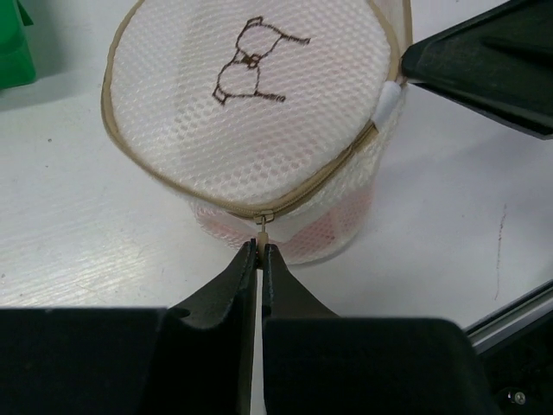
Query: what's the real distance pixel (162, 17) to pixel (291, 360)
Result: 7.9 inches
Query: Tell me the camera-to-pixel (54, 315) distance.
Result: 1.3 inches
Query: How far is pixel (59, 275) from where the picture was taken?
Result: 9.9 inches
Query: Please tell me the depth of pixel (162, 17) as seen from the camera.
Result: 7.1 inches
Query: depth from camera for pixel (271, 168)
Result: 6.2 inches
